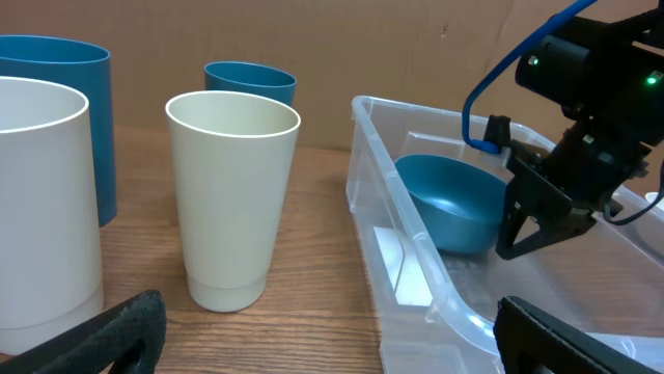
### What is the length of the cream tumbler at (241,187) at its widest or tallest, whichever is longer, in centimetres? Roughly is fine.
18 centimetres

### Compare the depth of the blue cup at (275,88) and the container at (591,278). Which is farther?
The container

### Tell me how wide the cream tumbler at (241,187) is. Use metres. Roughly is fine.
0.07 metres

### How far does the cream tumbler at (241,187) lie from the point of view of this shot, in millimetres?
217 millimetres

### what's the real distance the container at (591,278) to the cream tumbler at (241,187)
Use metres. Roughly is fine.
0.38 metres

